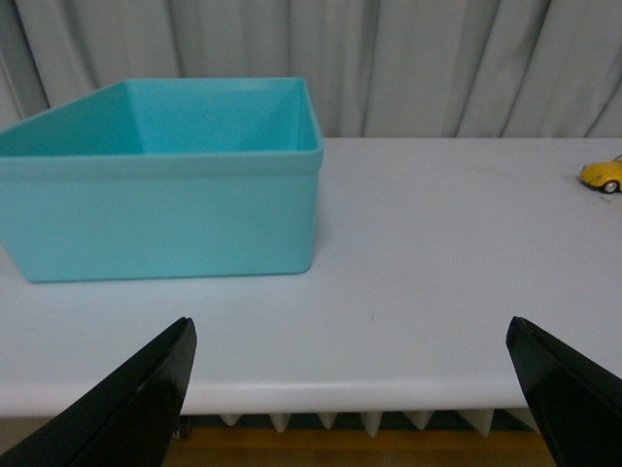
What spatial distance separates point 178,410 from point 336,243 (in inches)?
12.16

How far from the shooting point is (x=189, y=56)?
573 mm

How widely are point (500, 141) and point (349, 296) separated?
50.9 centimetres

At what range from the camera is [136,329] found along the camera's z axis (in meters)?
0.293

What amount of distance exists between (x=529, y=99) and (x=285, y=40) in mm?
395

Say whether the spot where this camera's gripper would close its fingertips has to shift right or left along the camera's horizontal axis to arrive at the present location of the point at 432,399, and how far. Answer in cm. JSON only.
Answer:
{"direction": "right", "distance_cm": 7.2}

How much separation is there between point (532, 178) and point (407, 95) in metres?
0.222

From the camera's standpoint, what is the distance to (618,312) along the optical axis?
31.8 centimetres

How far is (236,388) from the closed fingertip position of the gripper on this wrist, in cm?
17.6

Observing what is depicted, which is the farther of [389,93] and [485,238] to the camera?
[389,93]

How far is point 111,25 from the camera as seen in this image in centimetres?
54.1

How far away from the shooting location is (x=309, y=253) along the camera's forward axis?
0.334 meters

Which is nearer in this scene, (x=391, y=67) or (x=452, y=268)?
(x=452, y=268)

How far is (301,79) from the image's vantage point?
50.6 centimetres

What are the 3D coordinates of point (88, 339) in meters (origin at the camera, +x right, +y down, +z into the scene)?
(-0.164, 0.074, 0.285)

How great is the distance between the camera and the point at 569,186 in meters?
0.534

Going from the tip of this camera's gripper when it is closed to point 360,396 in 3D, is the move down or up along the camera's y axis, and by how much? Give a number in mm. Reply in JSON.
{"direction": "down", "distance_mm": 81}

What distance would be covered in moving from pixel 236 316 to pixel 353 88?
43.8 centimetres

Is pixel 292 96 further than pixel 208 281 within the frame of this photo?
Yes

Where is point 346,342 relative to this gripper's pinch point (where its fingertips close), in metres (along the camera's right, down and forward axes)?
(0.017, 0.054, 0.180)

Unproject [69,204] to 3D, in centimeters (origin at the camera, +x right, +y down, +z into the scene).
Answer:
(-17.8, -2.5, 28.4)

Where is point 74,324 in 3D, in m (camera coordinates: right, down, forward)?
(-0.182, 0.066, 0.297)

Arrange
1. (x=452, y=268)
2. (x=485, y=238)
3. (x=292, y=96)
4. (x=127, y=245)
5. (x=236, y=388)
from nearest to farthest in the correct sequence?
(x=236, y=388) → (x=127, y=245) → (x=452, y=268) → (x=485, y=238) → (x=292, y=96)

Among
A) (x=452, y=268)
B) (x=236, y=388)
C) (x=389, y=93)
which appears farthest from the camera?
(x=389, y=93)

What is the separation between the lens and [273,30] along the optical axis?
1.821ft

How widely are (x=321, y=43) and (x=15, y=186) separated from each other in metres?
0.450

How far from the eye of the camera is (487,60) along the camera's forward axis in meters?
0.582
